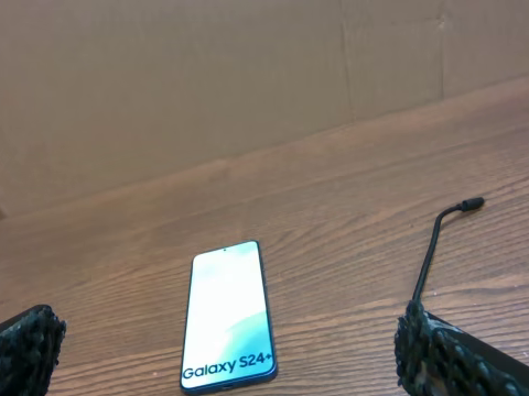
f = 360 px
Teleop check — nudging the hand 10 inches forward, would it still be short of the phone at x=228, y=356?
No

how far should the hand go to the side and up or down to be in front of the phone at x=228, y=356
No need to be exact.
0 inches left / 6 inches down

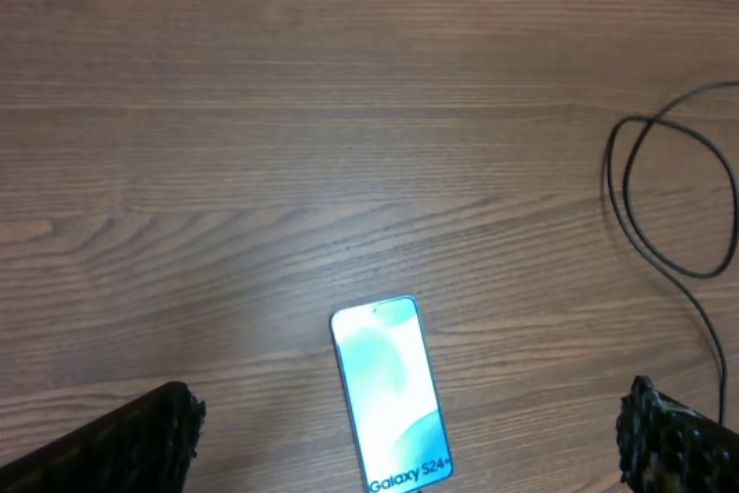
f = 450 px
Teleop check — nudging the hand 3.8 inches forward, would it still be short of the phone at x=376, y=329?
Yes

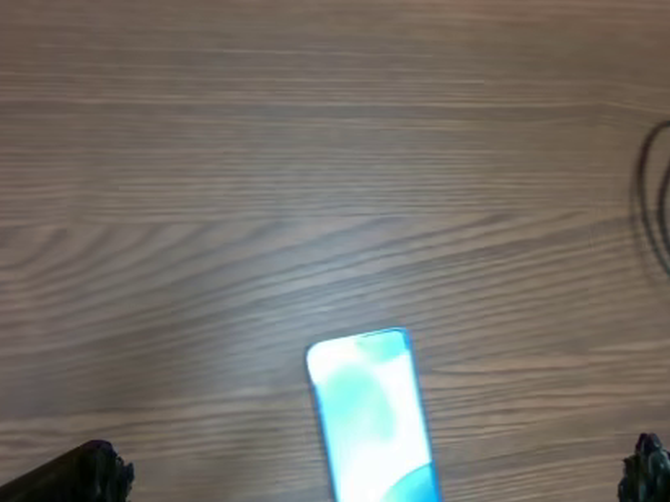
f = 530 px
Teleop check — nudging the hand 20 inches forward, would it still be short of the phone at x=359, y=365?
No

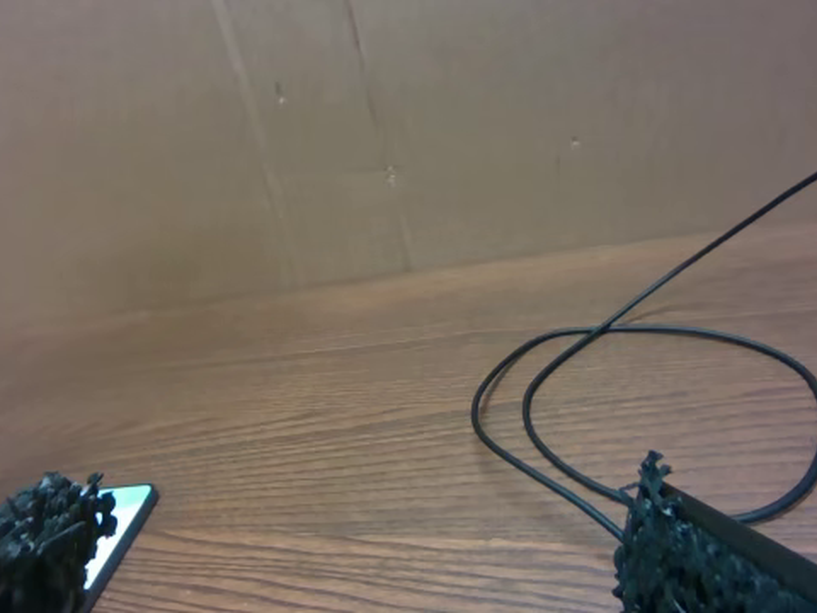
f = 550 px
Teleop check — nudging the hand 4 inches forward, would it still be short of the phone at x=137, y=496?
Yes

